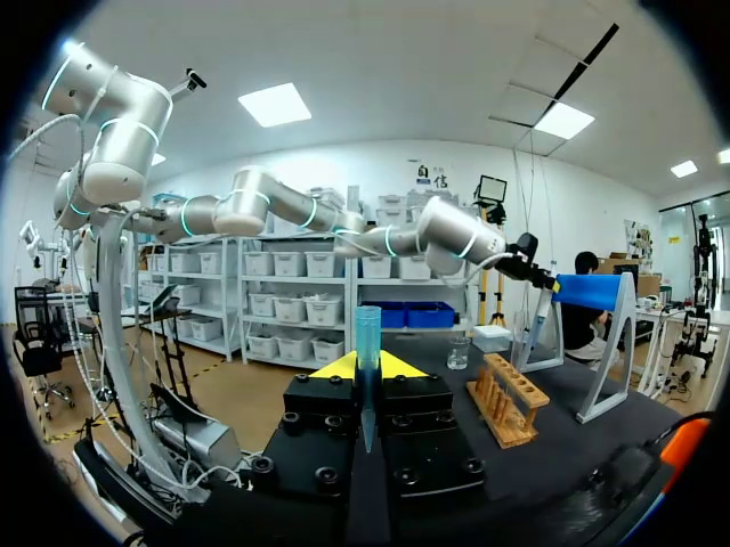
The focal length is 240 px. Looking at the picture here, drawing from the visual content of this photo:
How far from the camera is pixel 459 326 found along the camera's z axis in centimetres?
202.4

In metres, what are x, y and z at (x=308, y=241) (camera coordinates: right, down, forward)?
(-0.665, -0.272, 2.564)

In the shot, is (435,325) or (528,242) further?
(435,325)

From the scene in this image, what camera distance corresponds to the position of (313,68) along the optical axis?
4.739 ft

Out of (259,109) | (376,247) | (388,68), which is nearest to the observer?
(376,247)

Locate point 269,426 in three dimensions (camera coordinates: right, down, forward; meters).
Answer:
(-0.663, 1.071, 1.237)

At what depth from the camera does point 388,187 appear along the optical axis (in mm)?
2653

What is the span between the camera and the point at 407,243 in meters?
0.627

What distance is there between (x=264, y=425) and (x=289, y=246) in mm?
1928

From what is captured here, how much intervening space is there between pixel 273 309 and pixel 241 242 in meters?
0.785

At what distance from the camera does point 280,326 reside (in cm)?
251.9

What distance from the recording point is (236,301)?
2566 mm

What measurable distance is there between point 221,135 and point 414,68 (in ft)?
7.697

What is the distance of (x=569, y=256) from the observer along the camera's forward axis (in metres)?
2.373

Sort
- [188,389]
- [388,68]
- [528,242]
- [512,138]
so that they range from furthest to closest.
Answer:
[512,138] → [388,68] → [188,389] → [528,242]

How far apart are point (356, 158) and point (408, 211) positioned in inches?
41.74

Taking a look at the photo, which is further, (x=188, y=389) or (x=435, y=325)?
(x=435, y=325)

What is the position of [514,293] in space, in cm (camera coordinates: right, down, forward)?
(168.9, 32.0, 242.1)

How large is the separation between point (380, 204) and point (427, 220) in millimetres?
1803

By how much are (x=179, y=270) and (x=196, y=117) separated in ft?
6.102

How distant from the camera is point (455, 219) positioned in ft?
1.523

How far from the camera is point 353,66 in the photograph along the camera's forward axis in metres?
1.451

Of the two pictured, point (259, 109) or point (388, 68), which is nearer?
point (388, 68)
